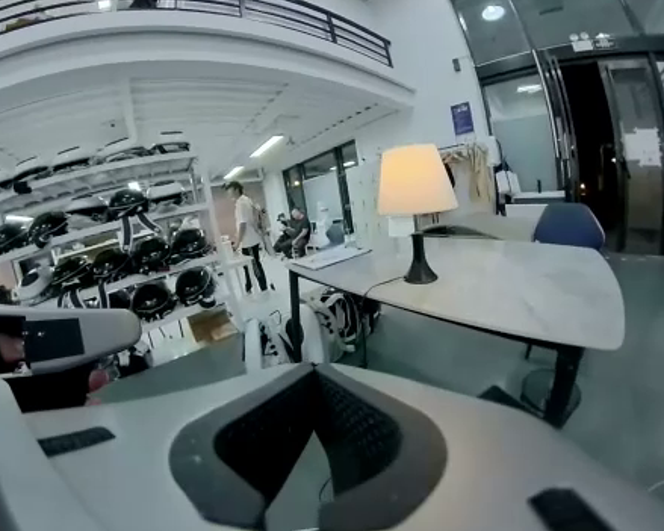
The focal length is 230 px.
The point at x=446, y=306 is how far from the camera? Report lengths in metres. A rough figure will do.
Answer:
0.49 m, roughly.
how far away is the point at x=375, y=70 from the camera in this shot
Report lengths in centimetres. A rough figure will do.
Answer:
It's 245 cm away.
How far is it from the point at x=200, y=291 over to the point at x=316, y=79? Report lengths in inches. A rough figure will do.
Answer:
~97 in
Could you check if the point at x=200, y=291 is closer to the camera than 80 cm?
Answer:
no
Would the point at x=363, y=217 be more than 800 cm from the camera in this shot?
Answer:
no
